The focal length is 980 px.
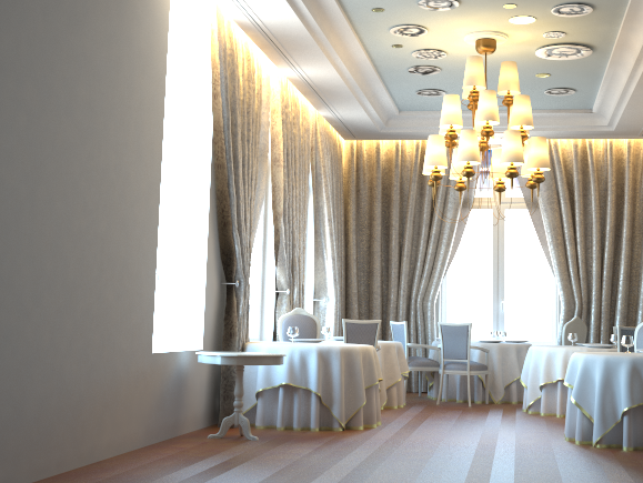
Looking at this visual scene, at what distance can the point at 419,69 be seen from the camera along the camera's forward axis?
12487mm

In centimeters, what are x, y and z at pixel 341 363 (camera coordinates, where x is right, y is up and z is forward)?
(20, -122, 996)

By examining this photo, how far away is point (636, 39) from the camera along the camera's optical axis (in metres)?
10.6

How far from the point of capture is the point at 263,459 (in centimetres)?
775

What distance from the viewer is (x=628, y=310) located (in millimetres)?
15326

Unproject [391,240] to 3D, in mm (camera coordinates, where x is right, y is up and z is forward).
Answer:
(1134, 21, 15913)

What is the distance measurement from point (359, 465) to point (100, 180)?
113 inches

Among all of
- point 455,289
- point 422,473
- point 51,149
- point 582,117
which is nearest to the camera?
point 51,149

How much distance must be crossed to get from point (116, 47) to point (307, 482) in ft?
11.7

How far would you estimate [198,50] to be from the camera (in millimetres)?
10077

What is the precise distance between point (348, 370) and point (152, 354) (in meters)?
2.35

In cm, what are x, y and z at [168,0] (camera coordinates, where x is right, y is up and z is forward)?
(-136, 213, 866)

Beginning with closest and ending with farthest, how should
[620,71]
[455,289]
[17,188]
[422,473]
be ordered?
1. [17,188]
2. [422,473]
3. [620,71]
4. [455,289]

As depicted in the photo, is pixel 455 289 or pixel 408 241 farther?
pixel 455 289

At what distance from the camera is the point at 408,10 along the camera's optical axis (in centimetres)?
1017

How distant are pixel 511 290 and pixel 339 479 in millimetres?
15989

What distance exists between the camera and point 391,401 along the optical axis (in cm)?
1266

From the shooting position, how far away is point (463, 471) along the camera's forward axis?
7.32 meters

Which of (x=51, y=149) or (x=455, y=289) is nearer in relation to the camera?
(x=51, y=149)

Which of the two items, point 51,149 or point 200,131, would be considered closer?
point 51,149

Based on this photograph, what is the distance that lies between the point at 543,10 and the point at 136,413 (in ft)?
18.6

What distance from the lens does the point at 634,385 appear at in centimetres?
883

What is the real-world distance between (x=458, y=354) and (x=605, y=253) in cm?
349
